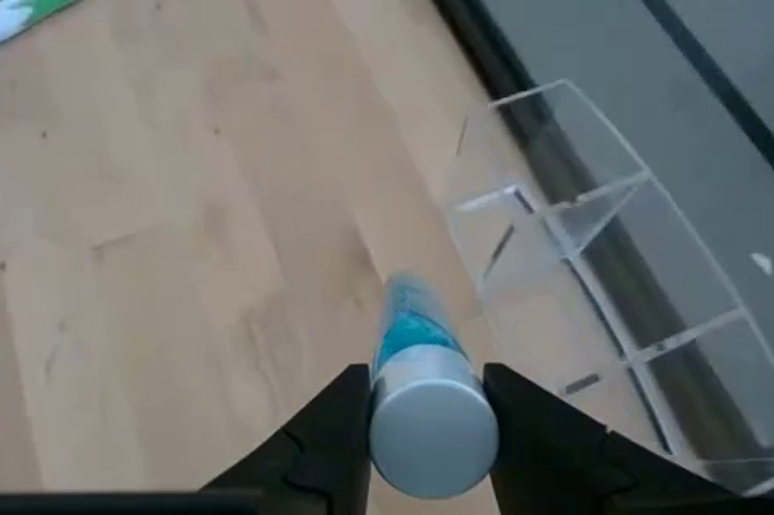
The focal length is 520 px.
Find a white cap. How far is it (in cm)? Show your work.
Pixel: (433, 423)
Edge pixels: (433, 346), (433, 497)
Size in pixels = 497 − 346 = 151 px
Real size ≈ 2.6 cm
Distance = focal length × real size ÷ size in pixels = 520 × 2.6 ÷ 151 = 9.0 cm
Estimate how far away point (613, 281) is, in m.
0.28
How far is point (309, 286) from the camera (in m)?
0.28
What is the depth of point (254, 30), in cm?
34.0
